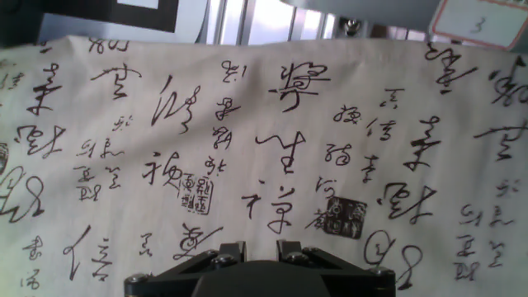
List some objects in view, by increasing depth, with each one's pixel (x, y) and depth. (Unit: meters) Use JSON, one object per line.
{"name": "silver metal frame", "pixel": [298, 21], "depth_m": 0.286}
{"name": "silver metal frame", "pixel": [247, 12], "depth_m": 0.289}
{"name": "silver metal frame", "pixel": [221, 16], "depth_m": 0.292}

